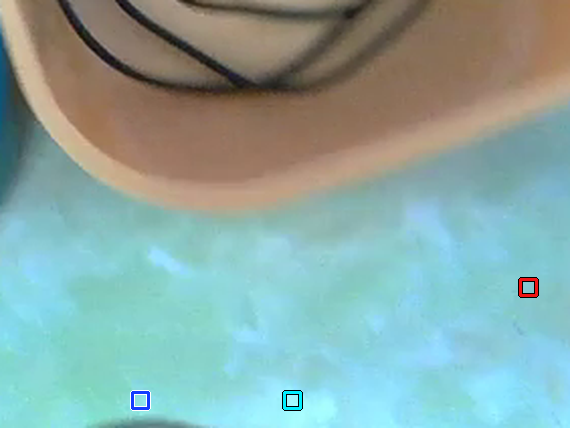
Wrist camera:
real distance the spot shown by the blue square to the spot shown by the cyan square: 1.8 inches
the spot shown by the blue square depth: 9.2 inches
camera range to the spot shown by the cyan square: 9.3 inches
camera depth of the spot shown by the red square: 9.8 inches
